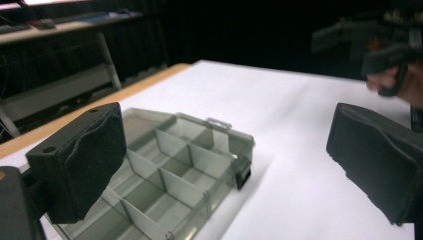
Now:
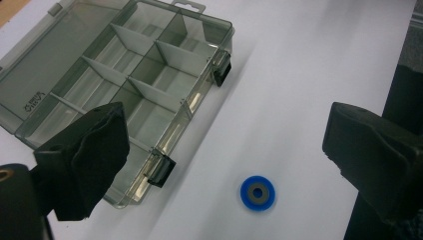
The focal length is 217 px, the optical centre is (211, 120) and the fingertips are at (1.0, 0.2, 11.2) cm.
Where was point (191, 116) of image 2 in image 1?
[209, 213]
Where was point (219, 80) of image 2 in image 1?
[240, 183]
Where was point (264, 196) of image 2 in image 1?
out of view
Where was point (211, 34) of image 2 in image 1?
[234, 146]
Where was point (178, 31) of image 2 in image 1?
[206, 142]
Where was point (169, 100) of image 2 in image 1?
[192, 193]
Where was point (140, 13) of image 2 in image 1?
[177, 127]
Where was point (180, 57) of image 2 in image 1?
[207, 159]
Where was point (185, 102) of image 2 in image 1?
[207, 193]
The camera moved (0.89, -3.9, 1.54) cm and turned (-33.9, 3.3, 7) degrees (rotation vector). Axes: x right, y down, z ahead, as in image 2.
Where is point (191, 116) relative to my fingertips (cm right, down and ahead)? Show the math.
Same point in image 1: (209, 213)
Lens distortion: small
Corrected for the turn = (209, 213) rotated by (33.9, -3.3, -7) degrees = (200, 80)
Parallax in y = 80 - 116 = -36 px
Pixels from centre = 80 - 120 = -40 px
Depth = (focal length * move down - pixels from centre * move ahead) / parallax = (217 * (-3.9) - (-40) * 1.54) / (-36) = (-846.3 - (-61.6)) / (-36) = -784.7 / (-36) = 21.8 cm
Right of the camera = (x - centre x) * depth / focal length = (191 - 211) * 21.8 / 217 = -2.0 cm
Down from the camera = (y - centre y) * depth / focal length = (116 - 120) * 21.8 / 217 = -0.4 cm
Offset = (right, down, depth) - fingertips = (-2.0, -0.4, 21.8) - (1.0, 0.2, 11.2) = (-3.0, -0.6, 10.6) cm
Is that point where the fingertips would close? no
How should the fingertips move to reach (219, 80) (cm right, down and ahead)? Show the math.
Same point in image 1: (240, 183)
Lens distortion: small
Corrected for the turn = (240, 183) rotated by (33.9, -3.3, -7) degrees = (227, 48)
Parallax in y = 48 - 80 = -32 px
Pixels from centre = 48 - 120 = -72 px
Depth = (focal length * move down - pixels from centre * move ahead) / parallax = (217 * (-3.9) - (-72) * 1.54) / (-32) = (-846.3 - (-110.88)) / (-32) = -735.42 / (-32) = 23.0 cm
Right of the camera = (x - centre x) * depth / focal length = (219 - 211) * 23.0 / 217 = 0.8 cm
Down from the camera = (y - centre y) * depth / focal length = (80 - 120) * 23.0 / 217 = -4.2 cm
Offset = (right, down, depth) - fingertips = (0.8, -4.2, 23.0) - (1.0, 0.2, 11.2) = (-0.2, -4.4, 11.8) cm
Is that point where the fingertips would close? no
